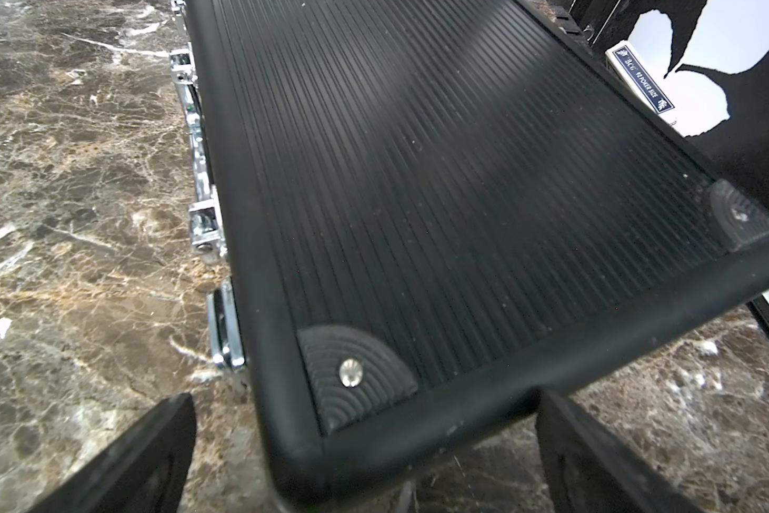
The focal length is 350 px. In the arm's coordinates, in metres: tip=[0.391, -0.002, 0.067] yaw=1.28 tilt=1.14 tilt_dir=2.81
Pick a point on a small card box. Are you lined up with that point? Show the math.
Small card box: pixel (643, 80)
Where the gripper would land if lowered straight down: (364, 410)
Error right in the picture ≈ 0.236 m
Error up in the picture ≈ 0.242 m
Picture right, in the arm's axes = (cos(yaw), sin(yaw)) = (cos(1.28), sin(1.28)) = (0.287, 0.958)
Picture up, in the arm's axes = (-sin(yaw), cos(yaw)) = (-0.958, 0.287)
Move = error right · picture right + error up · picture up = 0.236 · (0.287, 0.958) + 0.242 · (-0.958, 0.287) = (-0.164, 0.296) m
New position = tip + move = (0.391, -0.002) + (-0.164, 0.296) = (0.227, 0.294) m
Length of the move = √((-0.164)² + 0.296²) = 0.338 m
Lined up (within 0.02 m)? 0.338 ≥ 0.02, so no
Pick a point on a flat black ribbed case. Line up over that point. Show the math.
Flat black ribbed case: pixel (462, 158)
Where the gripper would land if lowered straight down: (364, 410)
Error right in the picture ≈ 0.039 m
Error up in the picture ≈ 0.085 m
Picture right, in the arm's axes = (cos(yaw), sin(yaw)) = (cos(1.28), sin(1.28)) = (0.287, 0.958)
Picture up, in the arm's axes = (-sin(yaw), cos(yaw)) = (-0.958, 0.287)
Move = error right · picture right + error up · picture up = 0.039 · (0.287, 0.958) + 0.085 · (-0.958, 0.287) = (-0.070, 0.062) m
New position = tip + move = (0.391, -0.002) + (-0.070, 0.062) = (0.321, 0.060) m
Length of the move = √((-0.070)² + 0.062²) = 0.094 m
Lined up before moving (within 0.02 m)? 0.094 ≥ 0.02, so no
